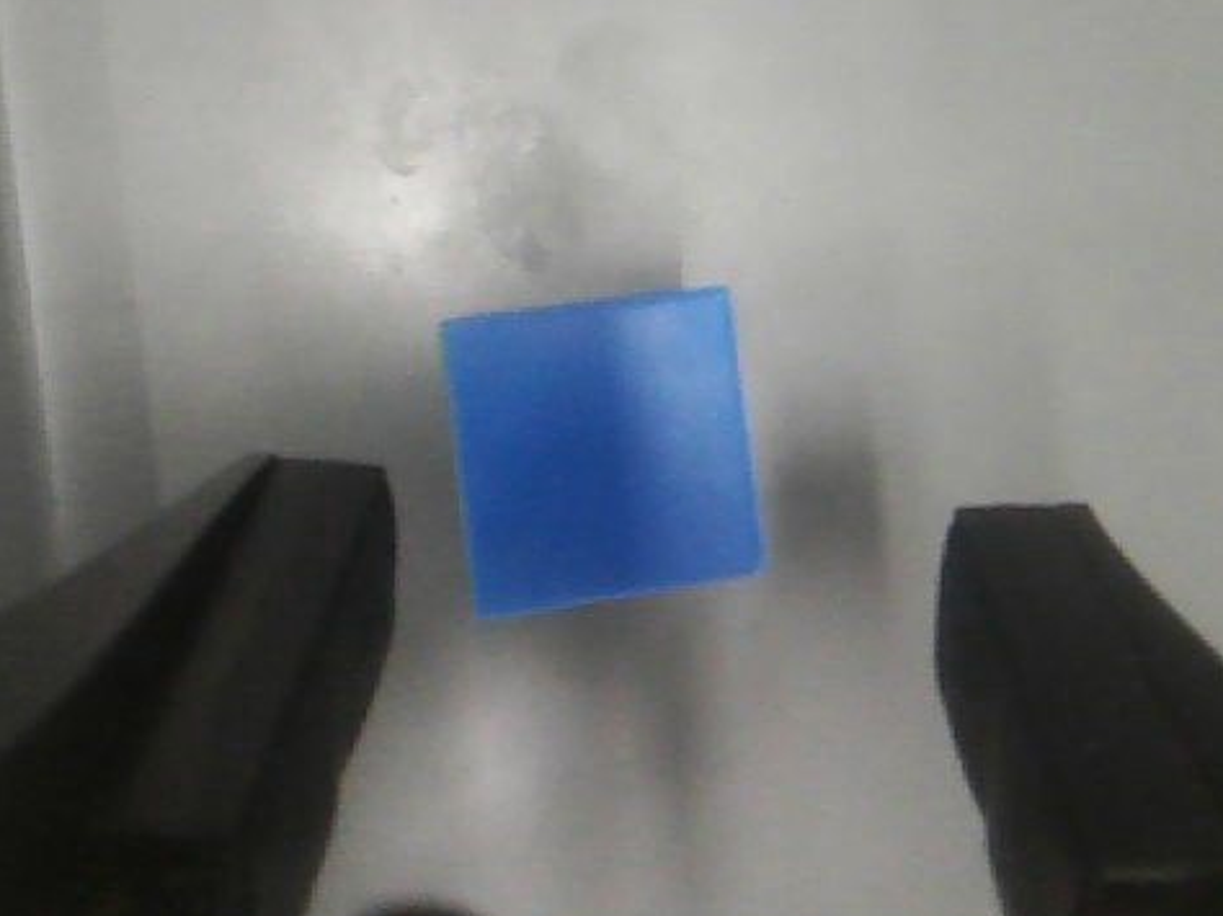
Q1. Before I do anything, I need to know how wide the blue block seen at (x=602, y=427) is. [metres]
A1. roughly 0.03 m

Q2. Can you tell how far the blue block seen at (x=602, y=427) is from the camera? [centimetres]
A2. The depth is 15 cm.

